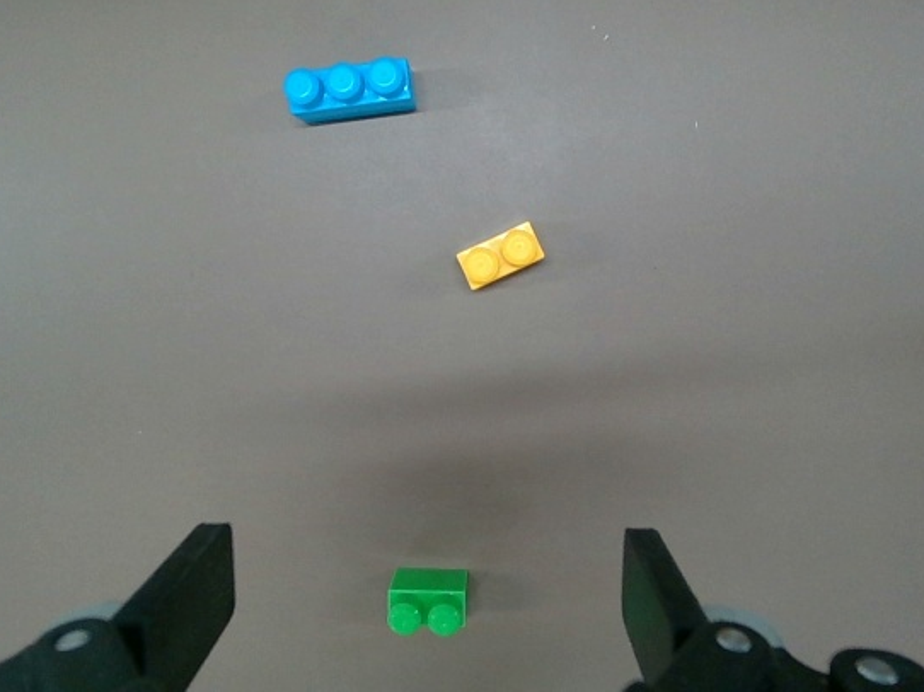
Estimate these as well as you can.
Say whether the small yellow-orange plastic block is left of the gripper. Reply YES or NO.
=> NO
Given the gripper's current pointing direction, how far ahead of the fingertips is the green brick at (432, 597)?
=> 34.5 centimetres
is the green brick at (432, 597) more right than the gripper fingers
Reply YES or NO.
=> NO
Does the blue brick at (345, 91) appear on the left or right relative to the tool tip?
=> left
